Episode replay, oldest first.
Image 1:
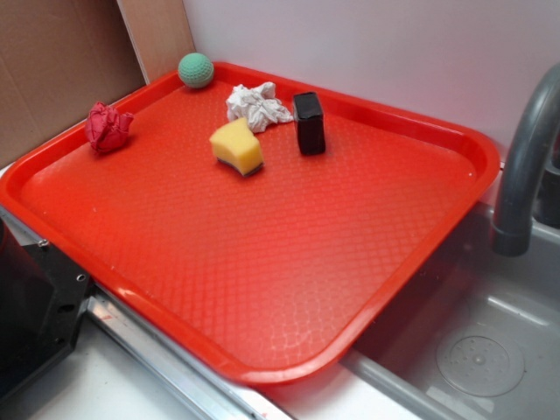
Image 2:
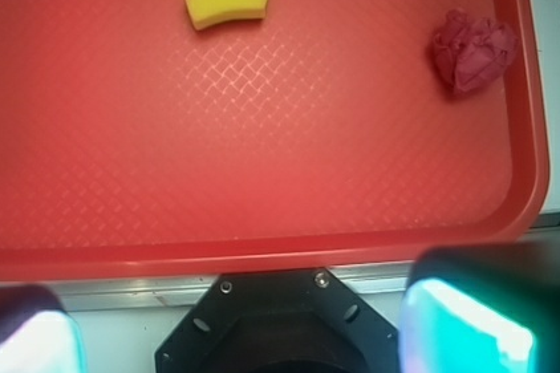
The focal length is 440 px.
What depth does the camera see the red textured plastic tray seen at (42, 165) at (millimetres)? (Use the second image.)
About 283 millimetres
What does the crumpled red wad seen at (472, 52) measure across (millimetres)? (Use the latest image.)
About 48 millimetres
